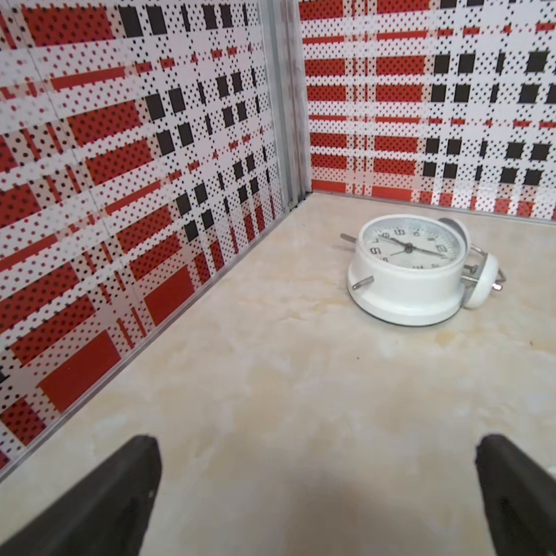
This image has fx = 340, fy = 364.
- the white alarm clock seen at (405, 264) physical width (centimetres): 13.1
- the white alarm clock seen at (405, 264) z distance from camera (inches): 12.1
